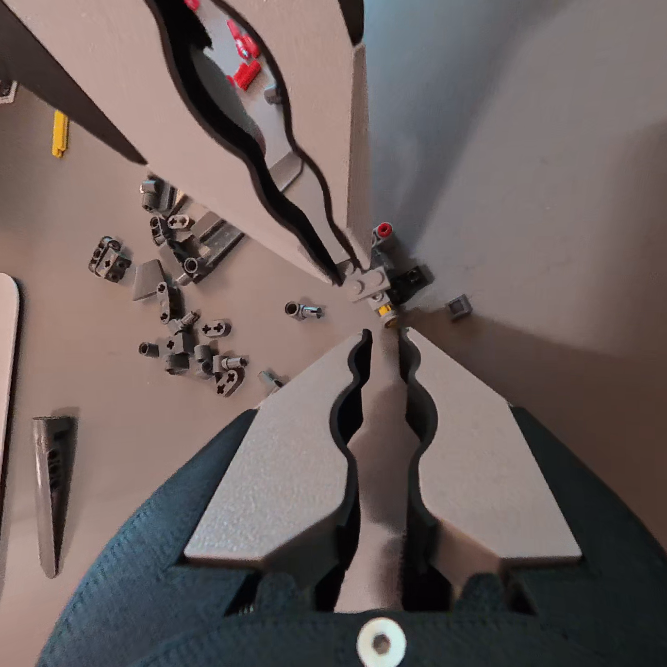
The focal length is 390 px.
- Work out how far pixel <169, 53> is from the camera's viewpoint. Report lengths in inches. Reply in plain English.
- The camera is separated from pixel <169, 53> by 3.9 inches.
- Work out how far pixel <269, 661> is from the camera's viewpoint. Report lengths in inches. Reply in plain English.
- The camera is separated from pixel <269, 661> by 1.8 inches.
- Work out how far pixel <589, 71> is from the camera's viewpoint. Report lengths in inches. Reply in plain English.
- The camera is separated from pixel <589, 71> by 5.8 inches.
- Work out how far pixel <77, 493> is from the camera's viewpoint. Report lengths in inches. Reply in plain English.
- The camera is separated from pixel <77, 493> by 9.0 inches.
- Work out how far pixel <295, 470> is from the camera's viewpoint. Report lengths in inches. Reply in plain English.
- The camera is separated from pixel <295, 470> by 3.1 inches.
